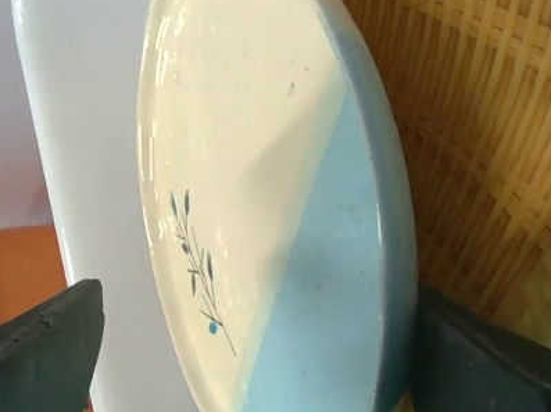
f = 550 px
What's the distance to the spot at (190, 310) from the camera position? [m] From the lens, the spot at (190, 310) is about 0.255 m away.
What's the distance to the spot at (154, 339) from the camera position? [m] From the lens, the spot at (154, 339) is about 0.307 m away.
What's the distance to the spot at (432, 250) from the camera position? [m] From the lens, the spot at (432, 250) is about 0.162 m away.
